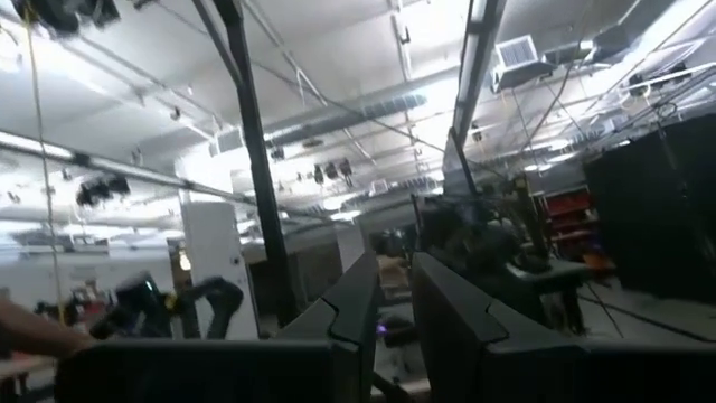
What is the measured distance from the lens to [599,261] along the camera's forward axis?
4.491 metres

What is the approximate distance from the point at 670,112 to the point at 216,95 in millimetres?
5417

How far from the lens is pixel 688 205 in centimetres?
328.7

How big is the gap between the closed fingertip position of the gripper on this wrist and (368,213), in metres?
5.106

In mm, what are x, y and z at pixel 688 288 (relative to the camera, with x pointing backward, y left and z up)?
(-3312, -3033, -776)

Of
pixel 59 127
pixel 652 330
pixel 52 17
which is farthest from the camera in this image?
pixel 59 127

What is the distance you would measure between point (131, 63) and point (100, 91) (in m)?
0.442

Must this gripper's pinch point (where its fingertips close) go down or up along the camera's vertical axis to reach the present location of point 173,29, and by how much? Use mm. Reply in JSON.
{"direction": "up", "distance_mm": 1413}

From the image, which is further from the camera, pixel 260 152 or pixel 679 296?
pixel 679 296

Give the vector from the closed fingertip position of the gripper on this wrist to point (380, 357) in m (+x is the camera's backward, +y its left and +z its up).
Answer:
(-1.184, -0.066, -0.530)

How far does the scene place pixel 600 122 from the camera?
16.355 ft

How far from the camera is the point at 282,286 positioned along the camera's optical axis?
2.733ft

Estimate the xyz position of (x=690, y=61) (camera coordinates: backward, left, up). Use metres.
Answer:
(-4.315, -3.972, 1.715)

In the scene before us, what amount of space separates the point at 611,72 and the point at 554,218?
78.66 inches

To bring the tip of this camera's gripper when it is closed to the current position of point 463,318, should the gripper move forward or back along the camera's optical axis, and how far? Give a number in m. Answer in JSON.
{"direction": "back", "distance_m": 0.043}

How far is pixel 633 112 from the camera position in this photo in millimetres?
4819

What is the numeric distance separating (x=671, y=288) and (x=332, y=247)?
3.780m

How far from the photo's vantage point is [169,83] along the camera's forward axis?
3.423 meters

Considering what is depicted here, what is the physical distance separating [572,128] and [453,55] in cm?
232.8

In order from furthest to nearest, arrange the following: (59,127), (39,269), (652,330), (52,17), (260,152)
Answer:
1. (39,269)
2. (59,127)
3. (652,330)
4. (52,17)
5. (260,152)

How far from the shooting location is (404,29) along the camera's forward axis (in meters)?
3.349

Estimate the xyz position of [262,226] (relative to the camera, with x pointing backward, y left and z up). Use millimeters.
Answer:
(-861, 231, -54)

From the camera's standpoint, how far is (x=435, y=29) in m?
3.463

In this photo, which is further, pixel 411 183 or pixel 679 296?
pixel 411 183

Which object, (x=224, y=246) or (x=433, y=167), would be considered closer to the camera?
(x=224, y=246)

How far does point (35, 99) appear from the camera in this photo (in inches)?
119.93

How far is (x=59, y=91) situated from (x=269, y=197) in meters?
3.450
